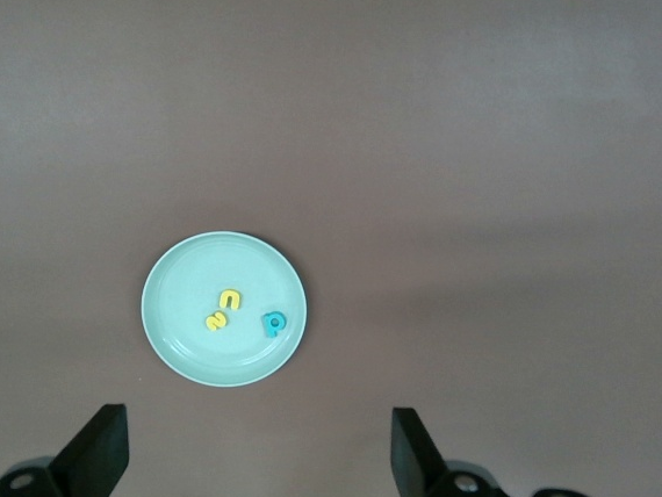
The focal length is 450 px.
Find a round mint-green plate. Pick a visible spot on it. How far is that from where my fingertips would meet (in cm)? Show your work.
Where the fingertips would meet: pixel (263, 417), depth ≈ 16.4 cm
Round mint-green plate: pixel (229, 344), depth ≈ 57.0 cm
Forward = object depth - fingertip depth = 57.0 - 16.4 = 40.6 cm
Right of the fingertips ≈ -7.0 cm
Down from the fingertips ≈ 5.5 cm
Total distance = √(forward² + right² + down²) = √(40.6² + (-7.0)² + 5.5²) = 41.6 cm
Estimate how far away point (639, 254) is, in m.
0.567
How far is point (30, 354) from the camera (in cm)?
57.2
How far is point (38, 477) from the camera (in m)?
0.109
